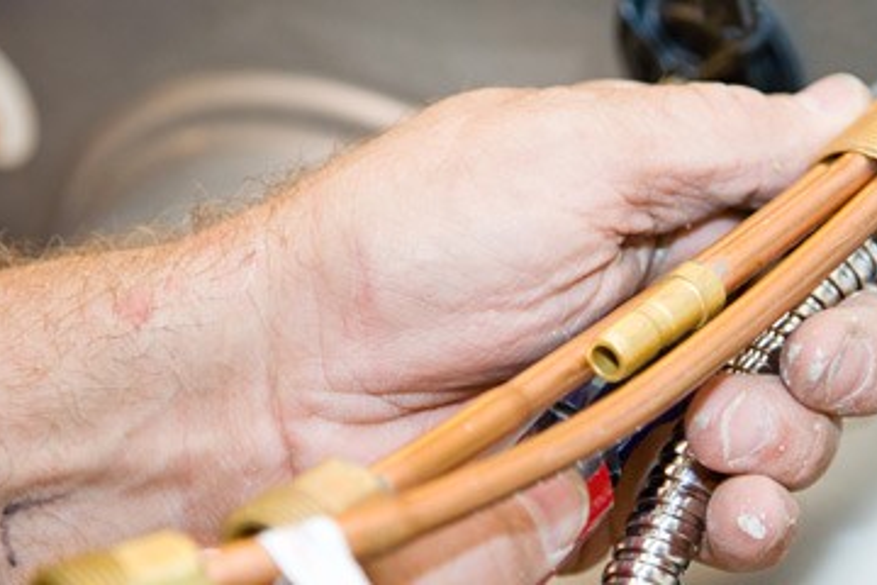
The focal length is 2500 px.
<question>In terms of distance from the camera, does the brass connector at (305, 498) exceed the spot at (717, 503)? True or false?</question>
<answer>false</answer>
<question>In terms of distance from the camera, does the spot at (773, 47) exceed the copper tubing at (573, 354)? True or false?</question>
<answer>true</answer>
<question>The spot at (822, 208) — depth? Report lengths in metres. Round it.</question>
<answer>It's about 0.66 m away.</answer>
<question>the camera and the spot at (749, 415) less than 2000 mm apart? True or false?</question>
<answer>true</answer>
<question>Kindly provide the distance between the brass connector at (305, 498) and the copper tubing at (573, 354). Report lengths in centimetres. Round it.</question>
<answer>9 cm</answer>
